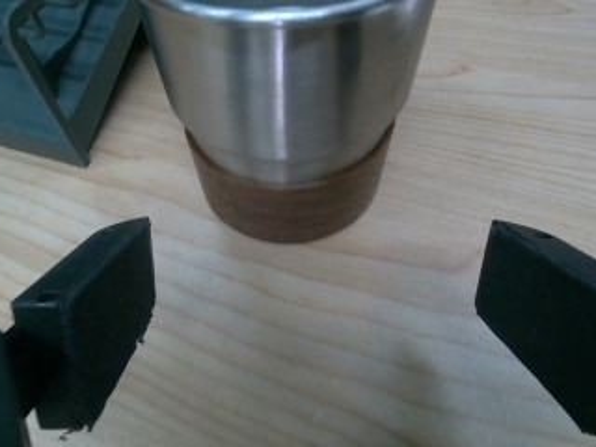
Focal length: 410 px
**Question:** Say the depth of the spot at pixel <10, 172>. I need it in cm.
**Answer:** Somewhere near 16.0 centimetres.

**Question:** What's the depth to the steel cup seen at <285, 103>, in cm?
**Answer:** 8.9 centimetres or so.

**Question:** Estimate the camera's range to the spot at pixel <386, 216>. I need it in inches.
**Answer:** The depth is 5.8 inches.

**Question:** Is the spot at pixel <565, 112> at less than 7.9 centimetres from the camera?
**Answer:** no

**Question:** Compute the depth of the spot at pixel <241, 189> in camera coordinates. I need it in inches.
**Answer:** Its depth is about 4.7 inches.

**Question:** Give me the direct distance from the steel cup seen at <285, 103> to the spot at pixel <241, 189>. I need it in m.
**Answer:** It comes to 0.038 metres.

